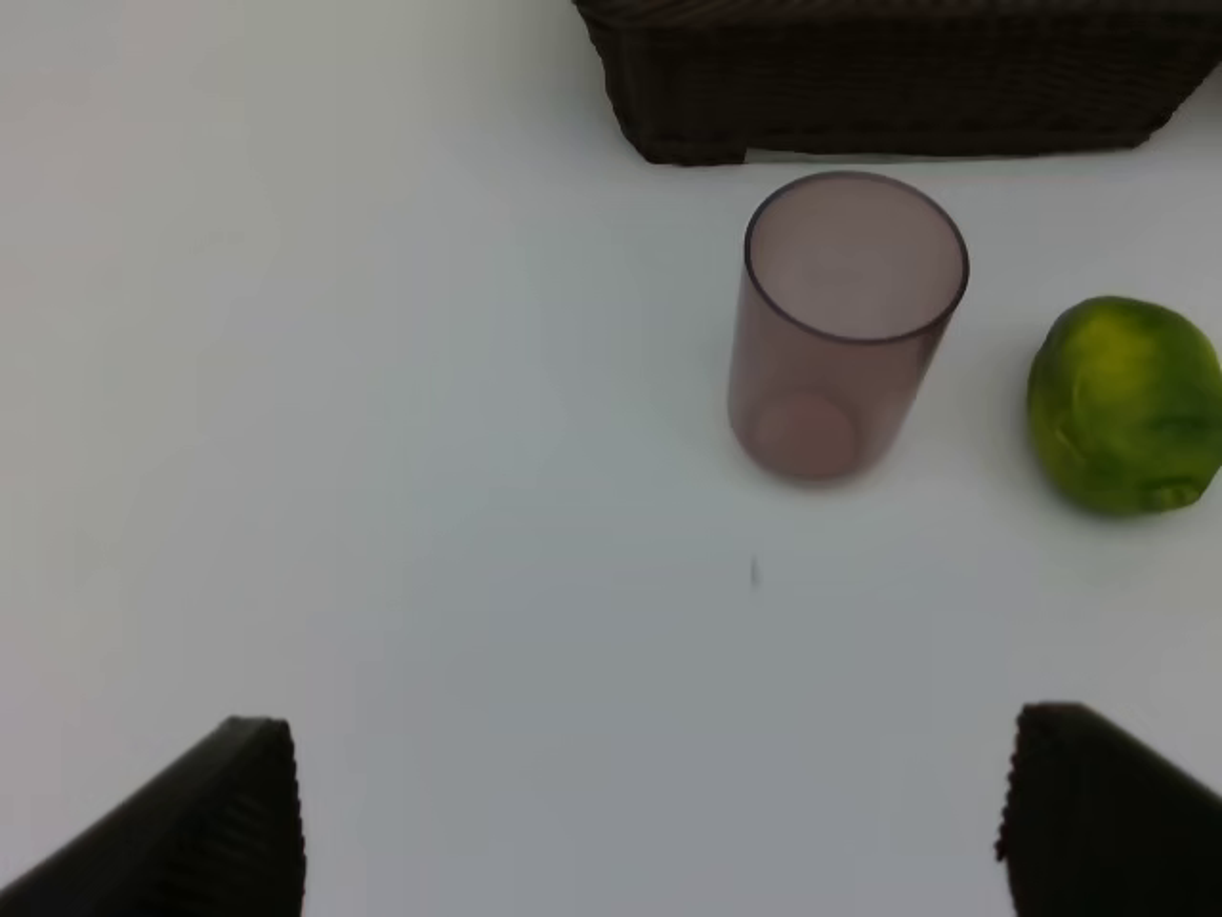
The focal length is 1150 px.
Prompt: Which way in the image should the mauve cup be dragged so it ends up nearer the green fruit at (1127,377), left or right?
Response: Right

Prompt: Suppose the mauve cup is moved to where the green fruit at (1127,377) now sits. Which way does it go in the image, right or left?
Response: Right

